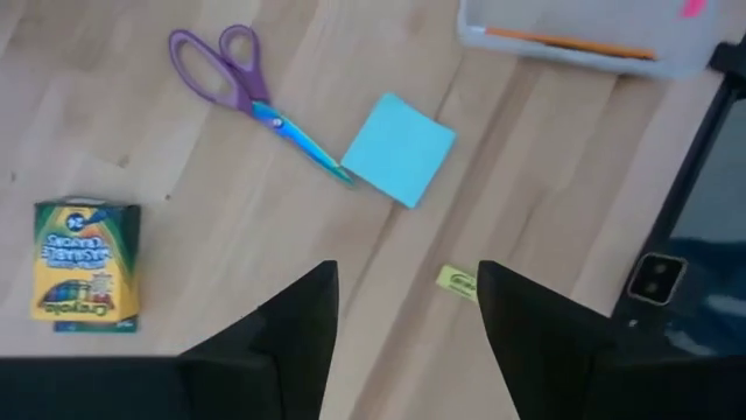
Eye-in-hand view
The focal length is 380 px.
Which border of the frame, left or right, lies nearest the purple-handled scissors? Return JSON. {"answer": "left"}
If an object sitting exactly at the photo's centre swapped places with the purple-handled scissors, which way would the purple-handled scissors move, left or right? Return JSON. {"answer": "right"}
